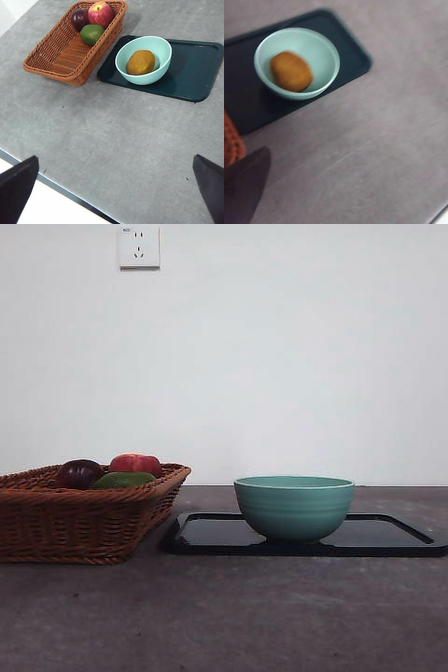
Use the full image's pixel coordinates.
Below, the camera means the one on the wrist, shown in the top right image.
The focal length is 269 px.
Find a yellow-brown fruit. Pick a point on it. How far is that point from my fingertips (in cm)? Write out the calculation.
Where the fingertips would meet: at (373, 153), depth ≈ 12.3 cm
Yellow-brown fruit: at (291, 70), depth ≈ 41.0 cm
Forward = object depth - fingertip depth = 41.0 - 12.3 = 28.7 cm
Right of the fingertips ≈ -12.1 cm
Down from the fingertips ≈ -5.7 cm
Total distance = √(forward² + right² + down²) = √(28.7² + (-12.1)² + (-5.7)²) = 31.7 cm
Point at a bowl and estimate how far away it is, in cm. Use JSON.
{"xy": [304, 40], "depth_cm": 45.4}
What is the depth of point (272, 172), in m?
0.378
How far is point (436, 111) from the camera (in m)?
0.506
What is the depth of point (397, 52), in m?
0.548
